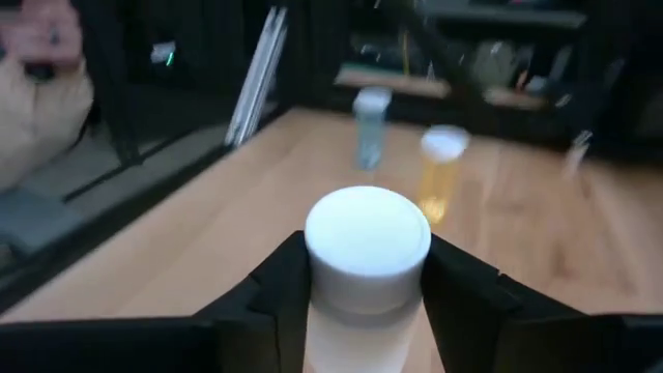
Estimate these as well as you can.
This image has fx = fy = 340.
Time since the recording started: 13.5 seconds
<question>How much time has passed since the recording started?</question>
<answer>13.5 seconds</answer>
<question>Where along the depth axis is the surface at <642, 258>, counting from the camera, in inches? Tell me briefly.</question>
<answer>The camera sees the surface at <642, 258> at a depth of 8.4 inches.</answer>
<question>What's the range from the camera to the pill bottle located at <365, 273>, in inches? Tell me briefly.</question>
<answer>Along the camera's viewing axis, the pill bottle located at <365, 273> is 3.2 inches out.</answer>
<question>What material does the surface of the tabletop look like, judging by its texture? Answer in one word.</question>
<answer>Wood</answer>
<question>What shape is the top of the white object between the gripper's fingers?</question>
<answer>It is round, like a short cylinder with a circular top.</answer>
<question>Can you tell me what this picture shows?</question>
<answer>A black gripper is around a white-capped container above a light brown table, with two more white-capped containers, one bluish and one amber, blurred behind it.</answer>
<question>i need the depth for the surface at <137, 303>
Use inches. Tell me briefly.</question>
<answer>The depth of the surface at <137, 303> is 7.0 inches.</answer>
